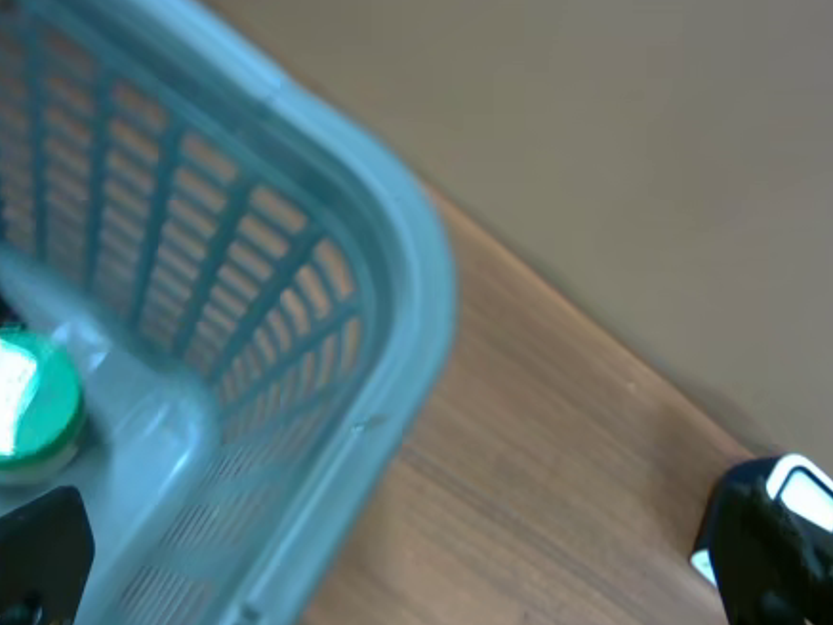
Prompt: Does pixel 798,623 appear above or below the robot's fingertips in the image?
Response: below

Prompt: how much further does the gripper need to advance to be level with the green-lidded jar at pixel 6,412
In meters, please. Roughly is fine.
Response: 0.17 meters

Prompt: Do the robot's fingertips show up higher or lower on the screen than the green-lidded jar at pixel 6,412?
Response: lower

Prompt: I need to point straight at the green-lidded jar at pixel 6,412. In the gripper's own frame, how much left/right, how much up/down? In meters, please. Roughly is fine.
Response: 0.19 meters to the left, then 0.11 meters down

